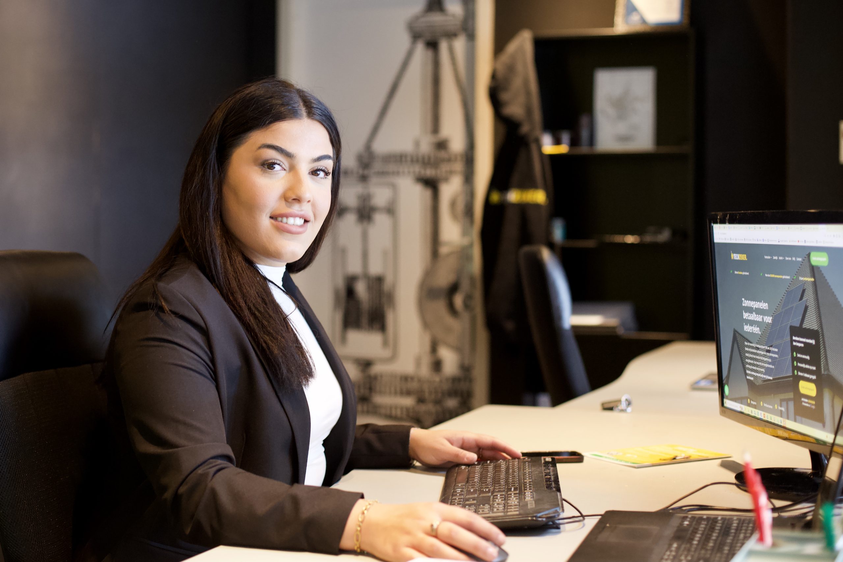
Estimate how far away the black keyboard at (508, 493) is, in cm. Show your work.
Edges: (439, 499), (560, 489)
Real span parallel to the image plane ≈ 19.5 cm
Apparent span = √((560 - 439)² + (499 - 489)²) = 121 px
Focal length ≈ 790 px
Distance = focal length × real span / apparent span = 790 × 19.5 / 121 = 127.3 cm
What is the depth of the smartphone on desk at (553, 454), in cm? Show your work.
Edges: (522, 456), (583, 455)
Real span parallel to the image plane ≈ 11.8 cm
Apparent span = √((583 - 522)² + (456 - 455)²) = 61 px
Distance = focal length × real span / apparent span = 790 × 11.8 / 61 = 152.8 cm
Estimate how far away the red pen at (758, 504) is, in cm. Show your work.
Edges: (748, 453), (769, 546)
Real span parallel to the image plane ≈ 9.1 cm
Apparent span = √((769 - 748)² + (546 - 453)²) = 95 px
Distance = focal length × real span / apparent span = 790 × 9.1 / 95 = 75.7 cm
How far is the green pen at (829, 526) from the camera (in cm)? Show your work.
Edges: (826, 501), (829, 550)
Real span parallel to the image plane ≈ 4.6 cm
Apparent span = √((829 - 826)² + (550 - 501)²) = 49 px
Distance = focal length × real span / apparent span = 790 × 4.6 / 49 = 74.2 cm
